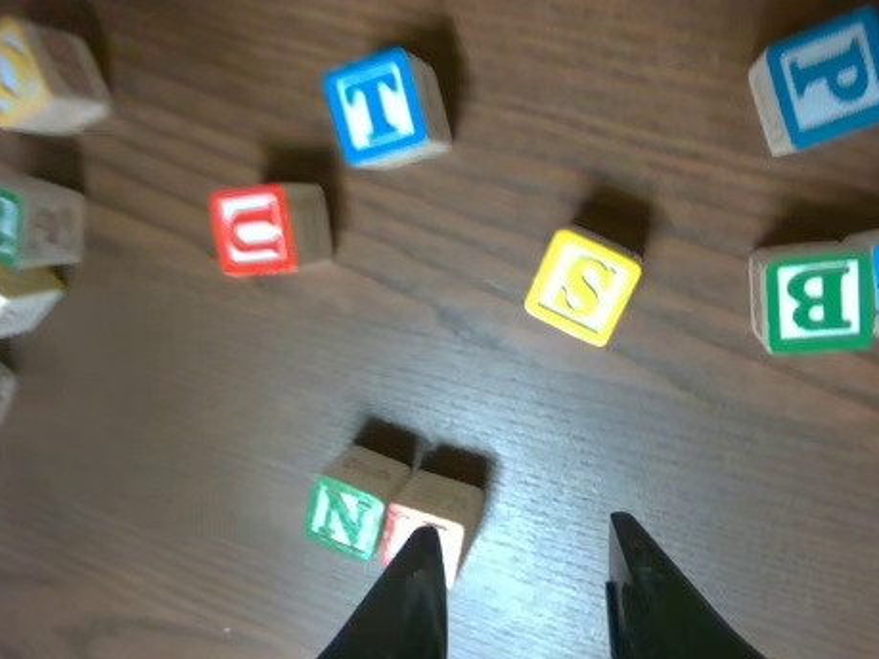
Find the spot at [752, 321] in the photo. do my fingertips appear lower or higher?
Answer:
lower
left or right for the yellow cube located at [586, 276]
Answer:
right
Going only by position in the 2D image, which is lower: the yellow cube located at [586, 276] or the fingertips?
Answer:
the fingertips
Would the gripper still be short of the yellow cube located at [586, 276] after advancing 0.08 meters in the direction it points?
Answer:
yes
